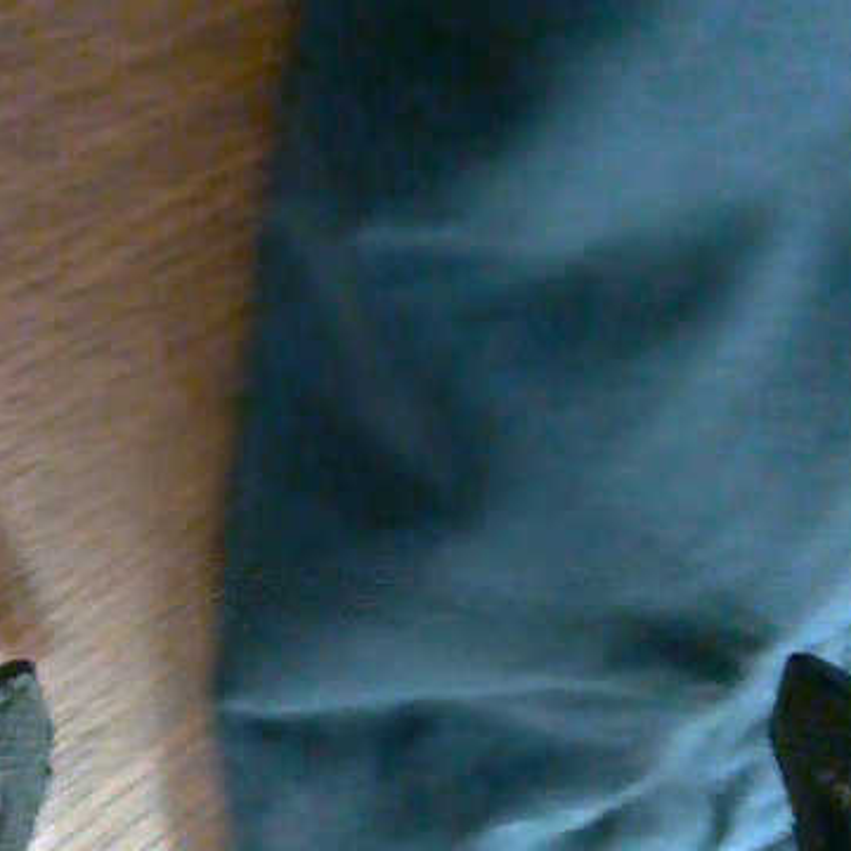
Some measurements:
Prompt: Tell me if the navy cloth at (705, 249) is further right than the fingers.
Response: Yes.

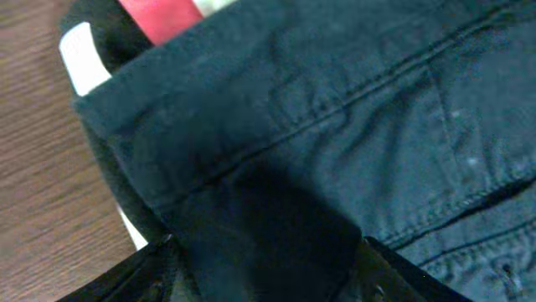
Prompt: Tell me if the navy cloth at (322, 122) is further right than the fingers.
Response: Yes.

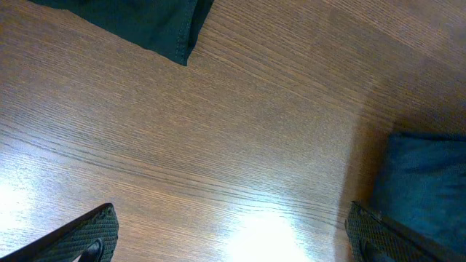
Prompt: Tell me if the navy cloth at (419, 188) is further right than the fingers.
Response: Yes.

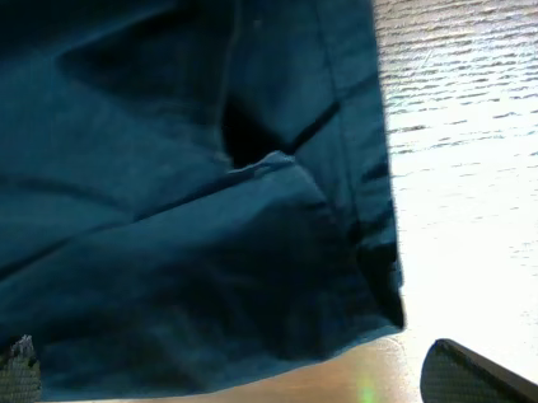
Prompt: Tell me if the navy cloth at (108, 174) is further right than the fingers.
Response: No.

